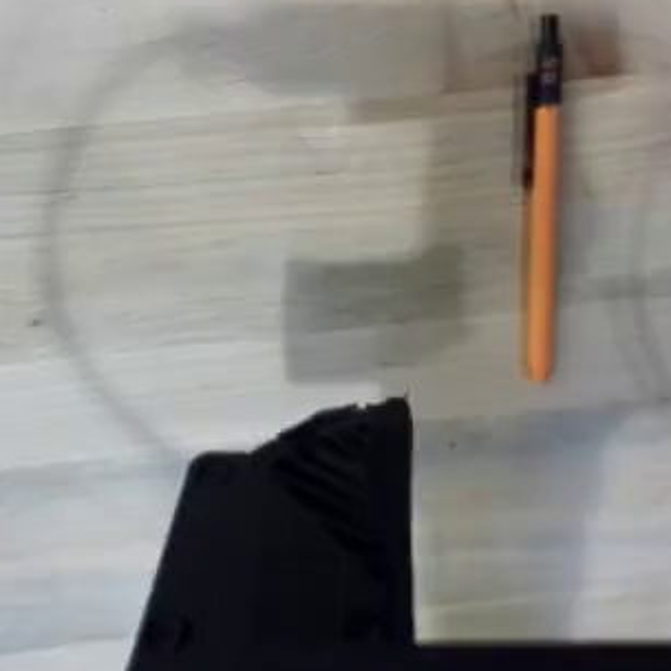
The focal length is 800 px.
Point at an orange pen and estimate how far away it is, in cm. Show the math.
Location: (546, 78)
Edges: (536, 380), (546, 16)
Size in pixels = sqrt((546 - 536)^2 + (380 - 16)^2) = 364 px
Physical size ≈ 14.5 cm
Distance from the camera = focal length * physical size / size in pixels = 800 * 14.5 / 364 = 31.9 cm
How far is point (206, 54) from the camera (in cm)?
31.0
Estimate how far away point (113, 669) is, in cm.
37.9
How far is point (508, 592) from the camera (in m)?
0.380
